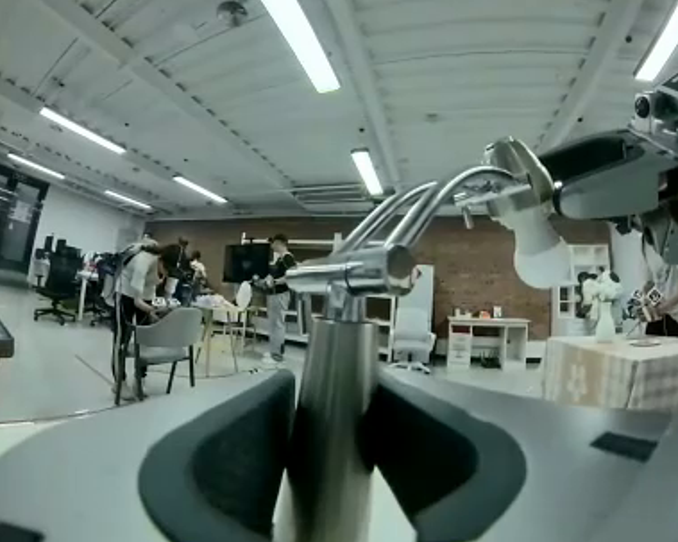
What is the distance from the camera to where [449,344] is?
3.91m

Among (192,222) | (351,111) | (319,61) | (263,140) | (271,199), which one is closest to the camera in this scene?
(319,61)

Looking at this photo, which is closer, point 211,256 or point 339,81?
point 339,81

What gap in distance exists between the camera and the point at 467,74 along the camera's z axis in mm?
1863

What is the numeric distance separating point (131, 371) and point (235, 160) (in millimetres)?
3229

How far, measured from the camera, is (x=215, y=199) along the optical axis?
4.64m

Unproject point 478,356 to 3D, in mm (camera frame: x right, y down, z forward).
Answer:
(2246, 1427, 4123)

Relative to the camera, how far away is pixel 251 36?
1.59 meters

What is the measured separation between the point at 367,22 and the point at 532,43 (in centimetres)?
131.2

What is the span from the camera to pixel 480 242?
4.39 m

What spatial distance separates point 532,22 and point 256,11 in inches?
79.65

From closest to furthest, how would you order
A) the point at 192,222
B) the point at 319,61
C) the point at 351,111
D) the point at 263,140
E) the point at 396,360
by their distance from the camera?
the point at 319,61 < the point at 351,111 < the point at 263,140 < the point at 396,360 < the point at 192,222

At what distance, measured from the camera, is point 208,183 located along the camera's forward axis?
15.434 feet

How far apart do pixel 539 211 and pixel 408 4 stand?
81.36 inches

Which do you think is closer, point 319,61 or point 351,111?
point 319,61

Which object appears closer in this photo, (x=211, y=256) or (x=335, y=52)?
(x=335, y=52)

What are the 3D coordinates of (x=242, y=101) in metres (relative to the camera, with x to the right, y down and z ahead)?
(-1.030, -1.805, 2.423)

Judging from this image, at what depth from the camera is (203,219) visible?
538.2 cm

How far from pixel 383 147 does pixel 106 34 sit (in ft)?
9.76

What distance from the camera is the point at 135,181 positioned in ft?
13.86

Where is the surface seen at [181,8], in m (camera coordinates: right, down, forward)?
(-1.153, -1.904, 1.228)

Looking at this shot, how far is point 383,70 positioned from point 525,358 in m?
4.21

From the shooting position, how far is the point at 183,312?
1.62 meters
